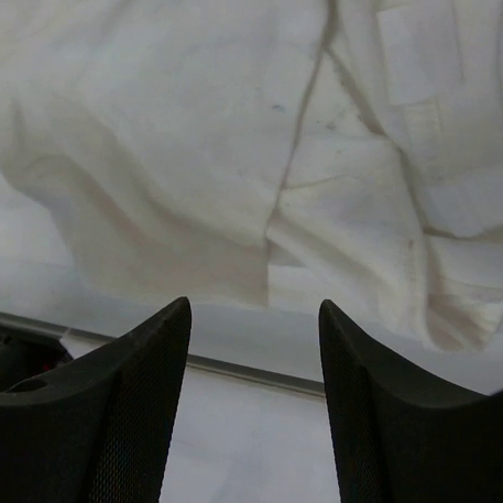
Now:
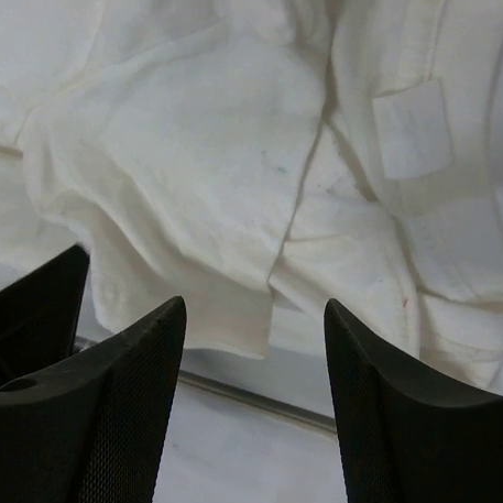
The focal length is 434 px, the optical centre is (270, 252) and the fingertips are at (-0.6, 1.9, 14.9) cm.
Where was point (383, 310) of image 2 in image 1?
[388, 255]
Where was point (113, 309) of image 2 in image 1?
[100, 275]
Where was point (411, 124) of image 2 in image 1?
[419, 39]
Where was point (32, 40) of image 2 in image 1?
out of view
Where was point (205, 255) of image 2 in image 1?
[196, 212]
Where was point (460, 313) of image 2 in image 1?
[468, 251]
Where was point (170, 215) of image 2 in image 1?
[157, 170]
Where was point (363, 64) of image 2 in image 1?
out of view
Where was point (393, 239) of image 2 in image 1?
[398, 176]
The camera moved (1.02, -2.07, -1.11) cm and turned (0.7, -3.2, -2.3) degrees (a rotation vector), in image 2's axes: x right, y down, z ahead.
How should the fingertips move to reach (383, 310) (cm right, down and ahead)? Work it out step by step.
Match in image 1: (388, 255)
Lens distortion: small
Without the rotation = (388, 255) rotated by (-0.7, 3.2, 2.3) degrees = (414, 266)
Disparity in y = 266 - 310 = -44 px
Pixels from centre = 266 - 252 = 14 px
Depth = (focal length · move down - pixels from centre · move ahead) / disparity = (434 · (-2.07) - 14 · (-1.11)) / (-44) = (-898.38 - (-15.54)) / (-44) = -882.84 / (-44) = 20.1 cm
Right of the camera = (x - centre x) · depth / focal length = (383 - 270) · 20.1 / 434 = 5.2 cm
Down from the camera = (y - centre y) · depth / focal length = (310 - 252) · 20.1 / 434 = 2.7 cm
Offset = (right, down, depth) - fingertips = (5.2, 2.7, 20.1) - (-0.6, 1.9, 14.9) = (5.8, 0.8, 5.2) cm
Between the fingers? no
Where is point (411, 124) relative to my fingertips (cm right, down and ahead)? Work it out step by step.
Match in image 1: (419, 39)
Lens distortion: small
Without the rotation = (419, 39) rotated by (-0.7, 3.2, 2.3) degrees = (454, 48)
Disparity in y = 48 - 124 = -76 px
Pixels from centre = 48 - 252 = -204 px
Depth = (focal length · move down - pixels from centre · move ahead) / disparity = (434 · (-2.07) - (-204) · (-1.11)) / (-76) = (-898.38 - 226.44) / (-76) = -1124.82 / (-76) = 14.8 cm
Right of the camera = (x - centre x) · depth / focal length = (411 - 270) · 14.8 / 434 = 4.8 cm
Down from the camera = (y - centre y) · depth / focal length = (124 - 252) · 14.8 / 434 = -4.4 cm
Offset = (right, down, depth) - fingertips = (4.8, -4.4, 14.8) - (-0.6, 1.9, 14.9) = (5.4, -6.3, -0.1) cm
Between the fingers? no
